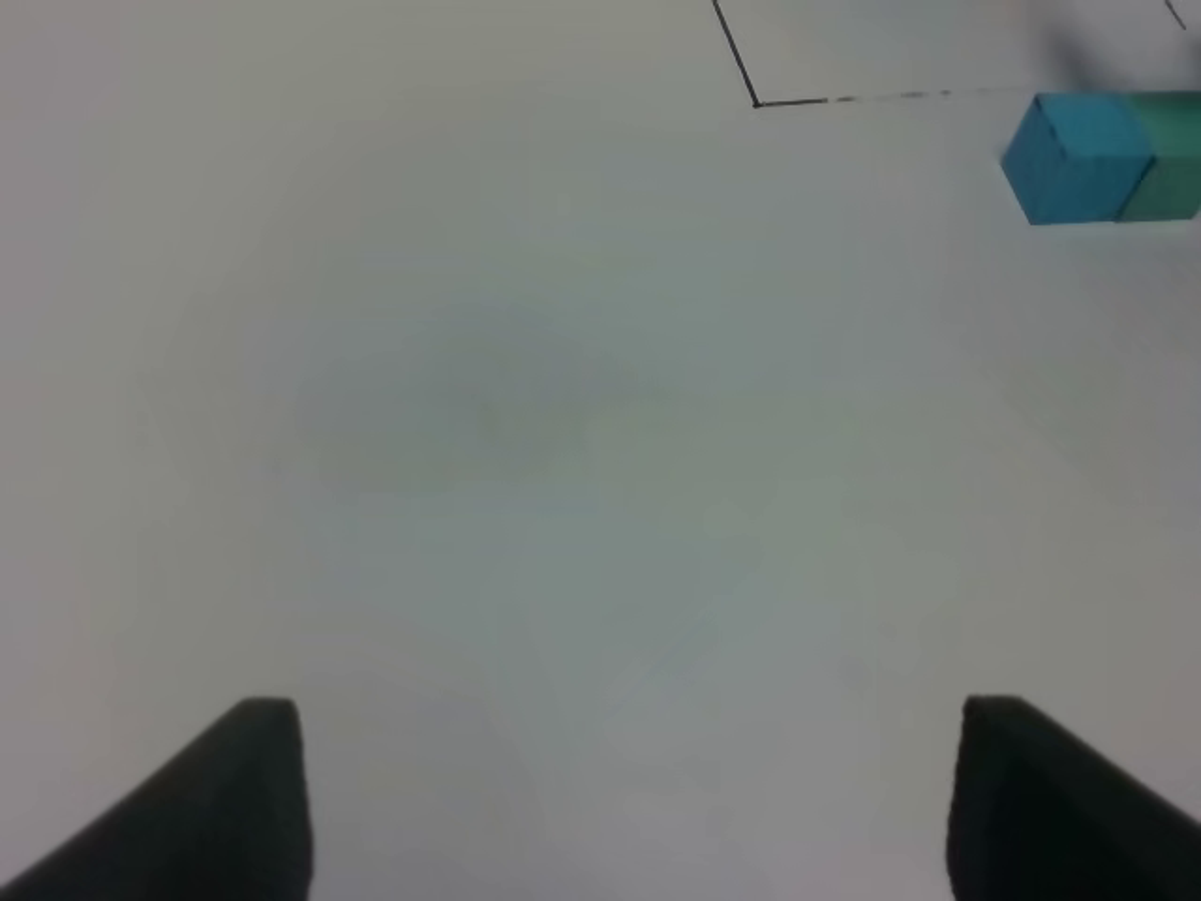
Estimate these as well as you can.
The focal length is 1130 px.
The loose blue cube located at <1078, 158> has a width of 64 mm.
